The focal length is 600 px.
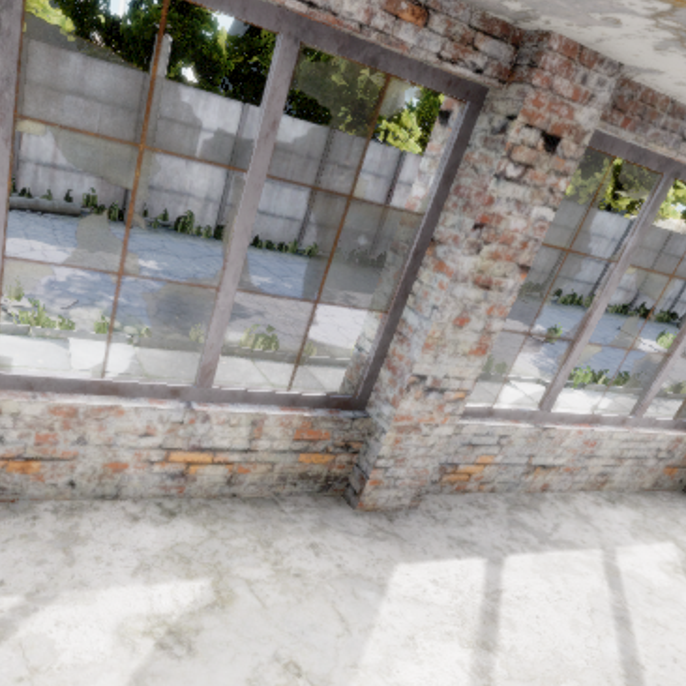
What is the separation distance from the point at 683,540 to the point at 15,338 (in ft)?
26.7

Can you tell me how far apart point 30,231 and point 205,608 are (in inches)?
482

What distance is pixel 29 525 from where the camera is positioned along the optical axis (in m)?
3.16

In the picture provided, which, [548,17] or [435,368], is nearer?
[548,17]

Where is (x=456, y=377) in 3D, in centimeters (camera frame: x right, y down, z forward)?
(76, 27, 435)

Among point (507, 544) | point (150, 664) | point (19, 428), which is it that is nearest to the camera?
point (150, 664)

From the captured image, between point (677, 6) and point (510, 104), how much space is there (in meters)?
1.10

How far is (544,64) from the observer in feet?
11.8

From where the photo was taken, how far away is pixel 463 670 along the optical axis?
3343 mm

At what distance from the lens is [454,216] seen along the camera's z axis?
13.1ft

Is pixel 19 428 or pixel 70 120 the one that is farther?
pixel 70 120

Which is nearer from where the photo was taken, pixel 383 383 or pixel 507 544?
pixel 383 383

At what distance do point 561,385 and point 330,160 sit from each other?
51.5ft

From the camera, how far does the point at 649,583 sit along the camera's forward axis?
495cm

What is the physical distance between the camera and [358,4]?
3.17m

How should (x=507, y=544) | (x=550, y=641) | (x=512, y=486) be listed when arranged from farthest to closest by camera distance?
(x=512, y=486)
(x=507, y=544)
(x=550, y=641)

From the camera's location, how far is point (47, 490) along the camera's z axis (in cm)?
337

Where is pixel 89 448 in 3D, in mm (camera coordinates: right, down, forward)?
(-1544, 644, 3402)

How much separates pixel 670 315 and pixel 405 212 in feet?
97.4

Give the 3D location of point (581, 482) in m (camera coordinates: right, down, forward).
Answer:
(2.27, 1.39, 6.12)

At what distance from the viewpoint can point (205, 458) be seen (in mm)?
3845

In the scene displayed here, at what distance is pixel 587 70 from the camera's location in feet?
12.4

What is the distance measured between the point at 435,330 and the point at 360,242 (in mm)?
17682
